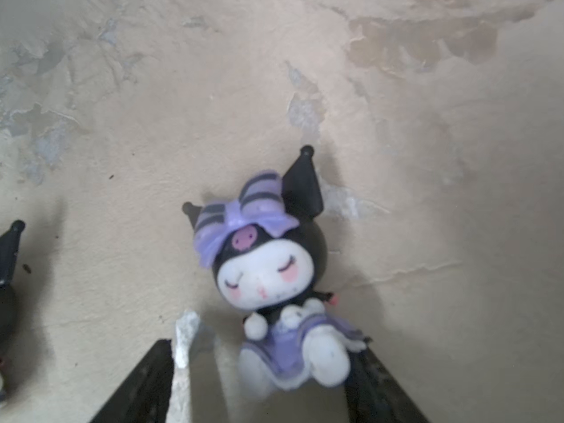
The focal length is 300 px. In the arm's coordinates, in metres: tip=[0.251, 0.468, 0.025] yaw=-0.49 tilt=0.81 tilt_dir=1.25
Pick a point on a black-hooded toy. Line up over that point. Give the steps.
Black-hooded toy: pixel (267, 268)
Going straight down, the gripper lands at: (255, 361)
Offset right in the image ≈ 0.007 m
Offset up in the image ≈ 0.024 m
Image right, in the arm's axes = (cos(yaw), sin(yaw)) = (cos(-0.49), sin(-0.49)) = (0.882, -0.471)
Image up, in the arm's axes = (-sin(yaw), cos(yaw)) = (0.471, 0.882)
Move = offset right * image right + offset up * image up = 0.007 * (0.882, -0.471) + 0.024 * (0.471, 0.882) = (0.017, 0.018) m
New position = tip + move = (0.251, 0.468) + (0.017, 0.018) = (0.268, 0.486) m
Length of the move = sqrt(0.017^2 + 0.018^2) = 0.025 m
Lined up to begin with (within 0.02 m)? 0.025 >= 0.02, so no
